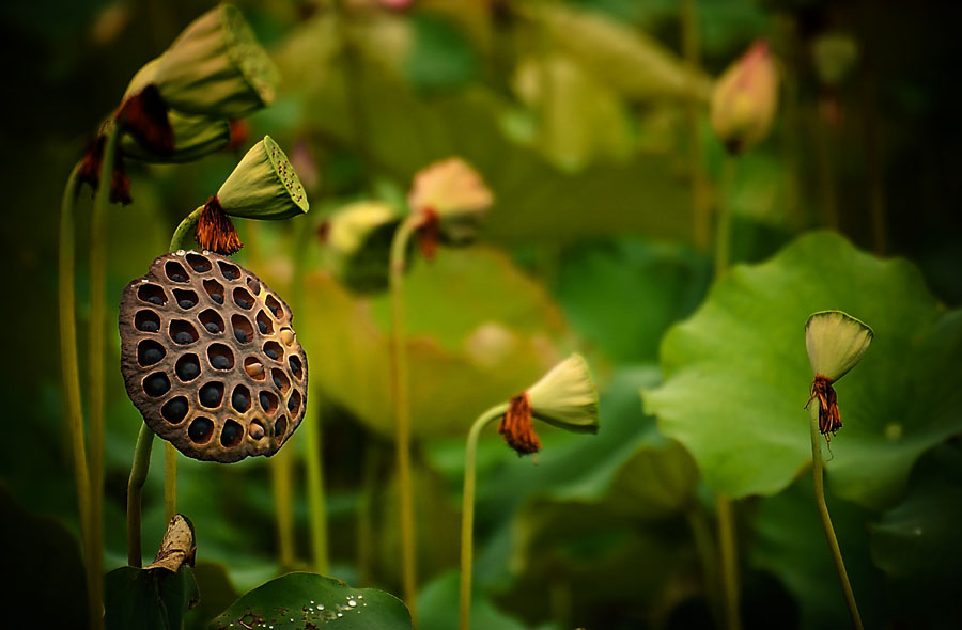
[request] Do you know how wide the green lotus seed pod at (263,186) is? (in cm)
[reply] 4.2
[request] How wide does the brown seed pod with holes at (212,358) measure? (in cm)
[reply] 10.9
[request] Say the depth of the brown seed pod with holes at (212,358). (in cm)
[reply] 59.6
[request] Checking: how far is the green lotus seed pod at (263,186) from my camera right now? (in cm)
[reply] 62.4
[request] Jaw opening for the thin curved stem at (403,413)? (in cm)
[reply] 1.0
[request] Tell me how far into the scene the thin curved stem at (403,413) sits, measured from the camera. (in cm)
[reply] 96.3
